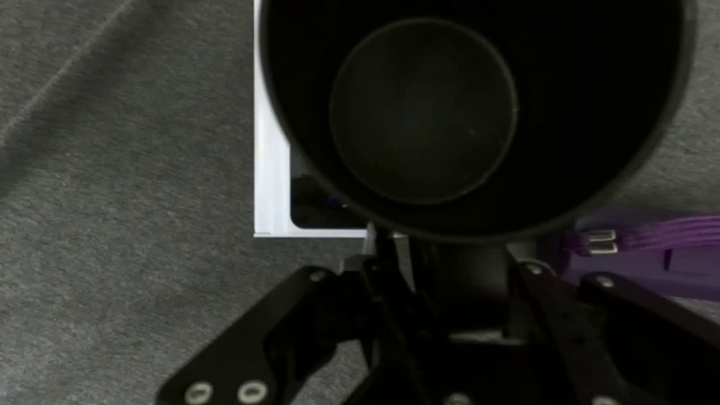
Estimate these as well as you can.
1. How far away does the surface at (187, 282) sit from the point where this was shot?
About 20.4 centimetres.
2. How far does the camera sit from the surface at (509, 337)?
About 10.7 centimetres.
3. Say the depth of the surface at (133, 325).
About 20.5 centimetres.
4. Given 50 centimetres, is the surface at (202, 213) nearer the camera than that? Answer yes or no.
Yes.
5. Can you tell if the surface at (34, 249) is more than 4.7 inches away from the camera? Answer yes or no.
Yes.
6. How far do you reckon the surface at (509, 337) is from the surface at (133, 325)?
About 18.2 centimetres.
